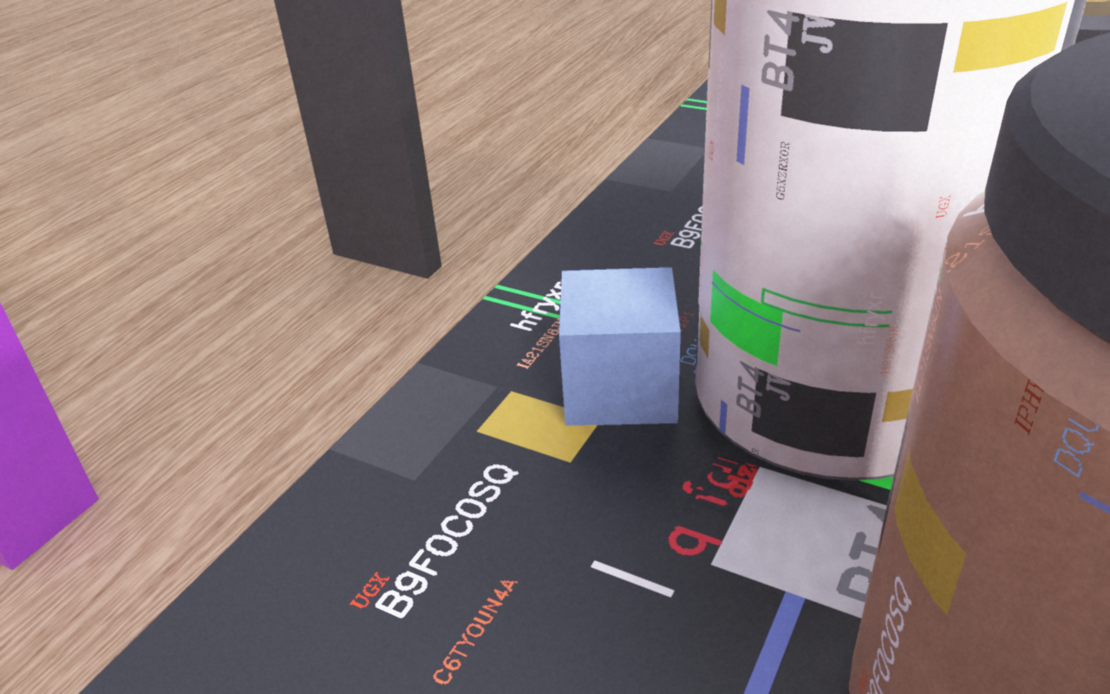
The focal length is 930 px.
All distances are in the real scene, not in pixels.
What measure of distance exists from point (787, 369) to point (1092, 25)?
24.8 centimetres

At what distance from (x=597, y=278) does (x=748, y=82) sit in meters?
0.077

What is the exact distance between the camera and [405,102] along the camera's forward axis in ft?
5.467

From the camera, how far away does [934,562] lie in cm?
11.7

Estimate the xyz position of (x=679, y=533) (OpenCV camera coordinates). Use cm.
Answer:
(2.7, 4.1, 20.2)

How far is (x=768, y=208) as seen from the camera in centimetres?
17.6

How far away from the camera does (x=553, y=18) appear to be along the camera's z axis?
317.6 centimetres

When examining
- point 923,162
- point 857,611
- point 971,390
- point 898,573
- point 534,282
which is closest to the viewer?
point 971,390

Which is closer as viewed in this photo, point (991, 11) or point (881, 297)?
point (991, 11)

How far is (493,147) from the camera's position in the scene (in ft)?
7.771

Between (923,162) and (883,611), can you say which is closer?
(883,611)

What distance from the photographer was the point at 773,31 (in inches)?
6.22

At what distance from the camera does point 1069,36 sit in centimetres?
15.7

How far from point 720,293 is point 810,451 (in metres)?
0.040

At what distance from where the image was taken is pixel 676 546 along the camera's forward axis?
199 mm

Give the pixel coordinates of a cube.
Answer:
[619, 346]

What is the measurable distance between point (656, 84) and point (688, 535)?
101.58 inches

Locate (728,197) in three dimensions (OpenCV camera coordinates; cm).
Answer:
(3.5, -3.0, 18.5)
